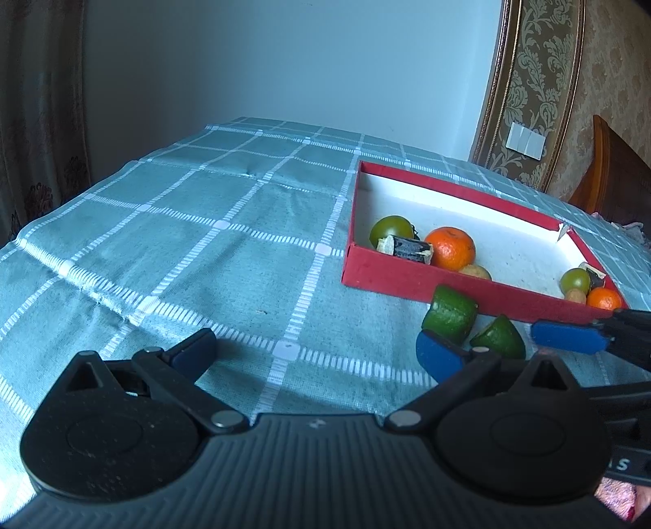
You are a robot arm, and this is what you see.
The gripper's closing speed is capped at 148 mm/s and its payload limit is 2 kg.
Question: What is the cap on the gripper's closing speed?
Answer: 148 mm/s

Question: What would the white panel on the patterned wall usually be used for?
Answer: It looks like a light switch, which is normally used to turn lights on and off.

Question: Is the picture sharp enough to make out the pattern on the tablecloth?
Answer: Yes, the white checked lines on the tablecloth are clearly visible.

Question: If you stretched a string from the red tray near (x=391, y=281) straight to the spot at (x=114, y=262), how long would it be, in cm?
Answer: About 19.9 centimetres

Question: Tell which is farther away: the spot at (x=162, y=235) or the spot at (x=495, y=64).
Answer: The spot at (x=495, y=64)

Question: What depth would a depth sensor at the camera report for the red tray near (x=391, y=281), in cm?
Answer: About 19.7 centimetres

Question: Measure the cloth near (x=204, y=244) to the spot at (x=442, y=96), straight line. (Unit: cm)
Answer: About 85.2 centimetres

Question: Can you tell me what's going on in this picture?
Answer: A black gripper is in front of a bed or table covered with a checked blue-green cloth, where a shallow red-edged box holds orange and green fruit and more green pieces lie beside it.

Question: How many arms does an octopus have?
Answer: Eight arms

